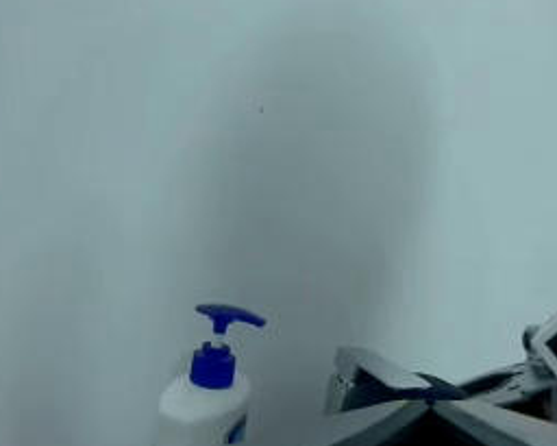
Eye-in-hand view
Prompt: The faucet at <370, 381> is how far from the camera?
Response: 24.7 centimeters

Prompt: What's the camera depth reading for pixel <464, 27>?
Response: 41.6 centimeters

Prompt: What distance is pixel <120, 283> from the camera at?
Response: 30.6 centimeters

